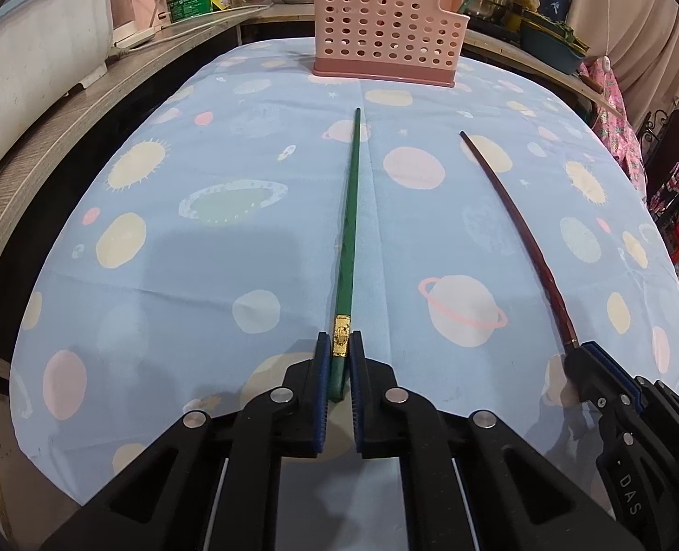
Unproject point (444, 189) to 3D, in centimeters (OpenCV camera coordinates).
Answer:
(7.3, -5.9, 18.3)

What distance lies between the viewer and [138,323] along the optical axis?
0.127 m

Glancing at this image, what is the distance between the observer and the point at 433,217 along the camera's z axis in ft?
0.555

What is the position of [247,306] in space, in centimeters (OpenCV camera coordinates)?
(-4.6, 1.6, 13.7)

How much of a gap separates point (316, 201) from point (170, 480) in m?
0.160

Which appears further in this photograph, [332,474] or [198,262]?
[198,262]

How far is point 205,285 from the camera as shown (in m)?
0.141

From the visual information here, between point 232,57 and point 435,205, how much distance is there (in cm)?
41.0

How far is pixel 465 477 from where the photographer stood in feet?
0.186

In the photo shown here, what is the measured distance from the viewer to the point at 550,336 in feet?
0.429

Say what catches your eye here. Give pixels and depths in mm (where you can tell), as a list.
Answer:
- white tub (28, 39)
- wooden counter (60, 127)
- green chopstick (349, 206): 169 mm
- red chopstick (519, 224): 171 mm
- pink perforated utensil basket (384, 25): 222 mm

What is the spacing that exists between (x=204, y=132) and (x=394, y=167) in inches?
6.72

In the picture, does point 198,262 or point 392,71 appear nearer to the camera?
point 198,262

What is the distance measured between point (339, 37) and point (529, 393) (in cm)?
36.6

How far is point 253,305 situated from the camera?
137 millimetres

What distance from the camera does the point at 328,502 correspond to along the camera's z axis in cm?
9.3

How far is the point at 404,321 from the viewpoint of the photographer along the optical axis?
136 mm

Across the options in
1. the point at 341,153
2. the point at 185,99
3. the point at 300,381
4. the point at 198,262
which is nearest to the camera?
the point at 300,381
